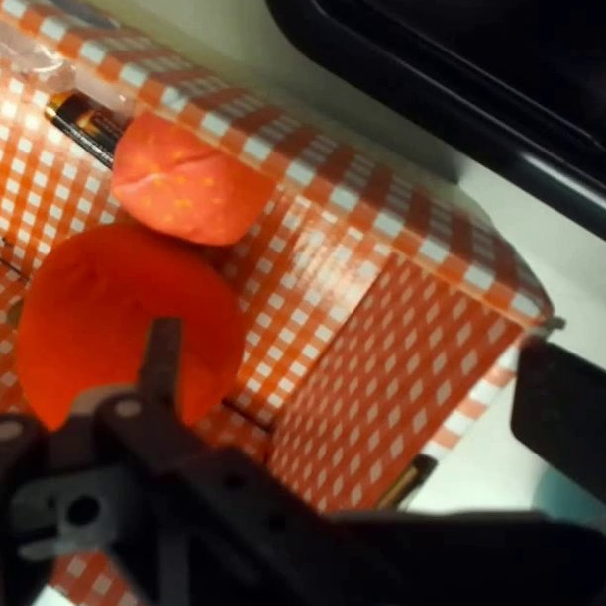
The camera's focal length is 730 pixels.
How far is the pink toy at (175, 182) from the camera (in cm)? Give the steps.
Actual size ≈ 4.8 cm
Opposite edges: (117, 149), (251, 226)
Apparent size = sqrt((251 - 117)^2 + (226 - 149)^2) = 155 px
Distance = focal length * actual size / apparent size = 730 * 4.8 / 155 = 22.6 cm
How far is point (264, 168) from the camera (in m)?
0.156
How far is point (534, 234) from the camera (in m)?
0.236
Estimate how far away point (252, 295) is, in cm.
28.3
